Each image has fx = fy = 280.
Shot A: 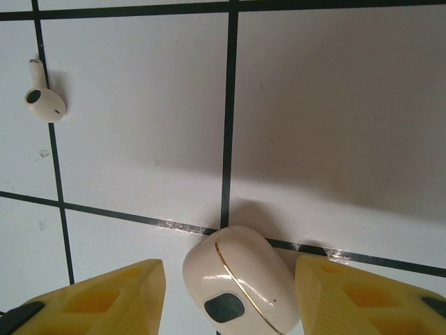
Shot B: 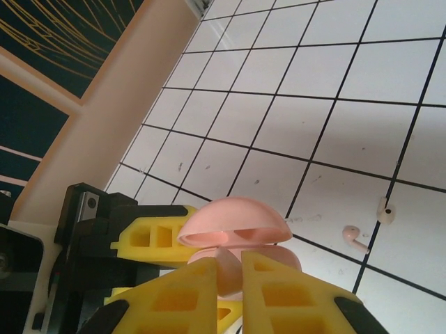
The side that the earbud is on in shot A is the left.
